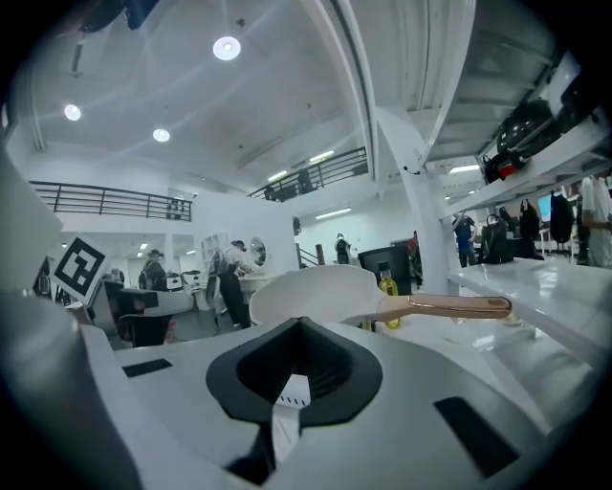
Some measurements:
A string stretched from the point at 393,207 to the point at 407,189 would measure 3.5 metres.
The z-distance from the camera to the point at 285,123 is 4.6 metres.
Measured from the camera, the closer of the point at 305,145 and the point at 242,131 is the point at 242,131.
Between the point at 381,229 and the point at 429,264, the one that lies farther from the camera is the point at 381,229.
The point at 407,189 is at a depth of 1.1 metres.
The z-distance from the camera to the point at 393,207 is 4.0 metres.
